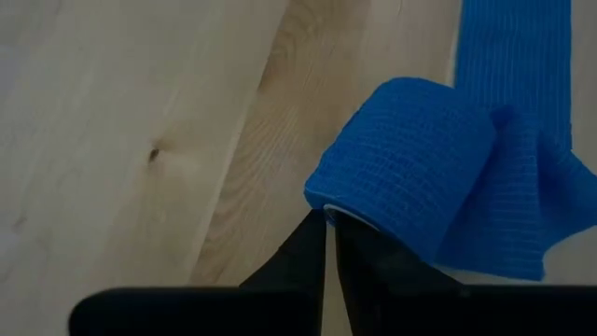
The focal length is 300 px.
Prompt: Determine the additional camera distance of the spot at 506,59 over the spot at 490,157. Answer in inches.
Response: 1.4 in.

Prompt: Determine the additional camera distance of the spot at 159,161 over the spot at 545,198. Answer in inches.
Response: 0.9 in.

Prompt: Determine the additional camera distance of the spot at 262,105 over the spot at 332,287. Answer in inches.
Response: 1.0 in.

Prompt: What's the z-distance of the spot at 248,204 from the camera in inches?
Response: 5.1 in.

